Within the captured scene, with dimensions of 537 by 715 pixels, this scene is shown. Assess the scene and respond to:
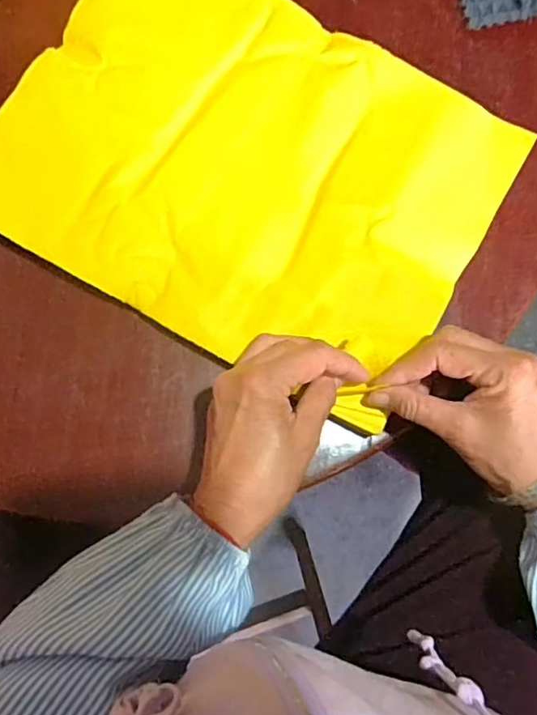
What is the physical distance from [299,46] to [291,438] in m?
0.31

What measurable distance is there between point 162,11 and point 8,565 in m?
0.43

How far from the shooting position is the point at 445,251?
0.41 metres

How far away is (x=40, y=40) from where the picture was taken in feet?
1.51

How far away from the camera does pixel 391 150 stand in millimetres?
421

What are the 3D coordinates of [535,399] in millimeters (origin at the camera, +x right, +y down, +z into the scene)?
(163, 26, 335)

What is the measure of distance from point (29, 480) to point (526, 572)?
0.34 metres

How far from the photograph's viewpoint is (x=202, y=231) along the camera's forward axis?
0.41 meters

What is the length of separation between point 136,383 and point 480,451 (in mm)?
242

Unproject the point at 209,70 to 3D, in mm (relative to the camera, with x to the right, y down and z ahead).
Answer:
(-45, -219, 424)

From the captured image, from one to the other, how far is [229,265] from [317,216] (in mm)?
76

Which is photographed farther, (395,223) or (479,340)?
(395,223)

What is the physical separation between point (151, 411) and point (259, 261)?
13.6cm

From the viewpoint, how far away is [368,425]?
1.266 ft

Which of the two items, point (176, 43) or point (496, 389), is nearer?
point (496, 389)

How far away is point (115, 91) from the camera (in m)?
0.41

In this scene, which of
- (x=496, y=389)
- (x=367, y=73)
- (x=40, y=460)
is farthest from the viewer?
(x=367, y=73)

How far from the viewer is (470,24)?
1.539ft

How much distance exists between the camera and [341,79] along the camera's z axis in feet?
1.42

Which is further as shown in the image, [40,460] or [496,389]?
[40,460]

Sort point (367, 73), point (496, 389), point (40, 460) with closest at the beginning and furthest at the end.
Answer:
point (496, 389), point (40, 460), point (367, 73)

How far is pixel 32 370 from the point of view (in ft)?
1.32

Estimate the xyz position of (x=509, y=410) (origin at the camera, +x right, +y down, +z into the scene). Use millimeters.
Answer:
(146, 32, 332)
